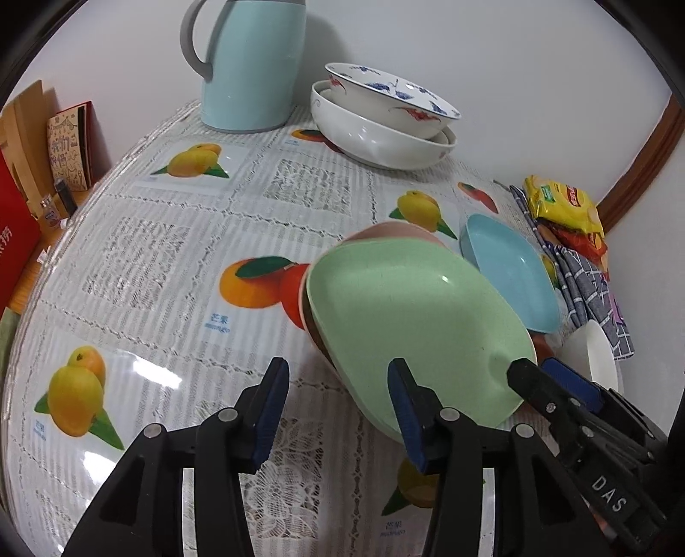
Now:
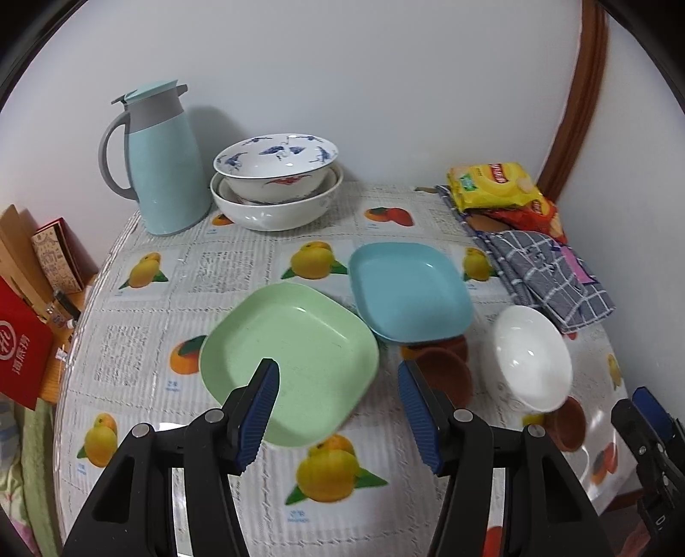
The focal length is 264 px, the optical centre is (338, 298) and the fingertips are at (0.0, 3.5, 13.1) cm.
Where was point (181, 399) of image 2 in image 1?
[231, 347]
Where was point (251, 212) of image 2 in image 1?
[370, 130]
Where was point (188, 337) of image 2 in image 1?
[254, 254]
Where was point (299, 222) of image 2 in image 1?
[407, 164]
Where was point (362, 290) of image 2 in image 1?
[476, 260]
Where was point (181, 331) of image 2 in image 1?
[243, 244]
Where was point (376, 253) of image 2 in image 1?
[486, 227]
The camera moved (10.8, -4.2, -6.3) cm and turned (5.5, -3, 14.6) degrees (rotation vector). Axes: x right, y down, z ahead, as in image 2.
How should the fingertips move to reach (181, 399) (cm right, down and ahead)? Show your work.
In image 1: (231, 347)
Lens distortion: too large to triangulate
Depth by eye ~ 21.1 cm
Right of the camera ~ -15.4 cm
Down from the camera ~ 9.9 cm
From the fingertips = (right, down, depth) - fingertips = (-15.4, 9.9, 21.1) - (0.0, 3.5, 13.1) = (-15.4, 6.4, 8.0) cm
Would the fingertips close on that exact spot? no
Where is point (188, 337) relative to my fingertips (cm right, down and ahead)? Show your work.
In image 1: (254, 254)
Lens distortion: too large to triangulate
Depth by eye ~ 25.2 cm
Right of the camera ~ -16.3 cm
Down from the camera ~ 4.3 cm
From the fingertips = (right, down, depth) - fingertips = (-16.3, 4.3, 25.2) - (0.0, 3.5, 13.1) = (-16.3, 0.8, 12.1) cm
Would the fingertips close on that exact spot? no
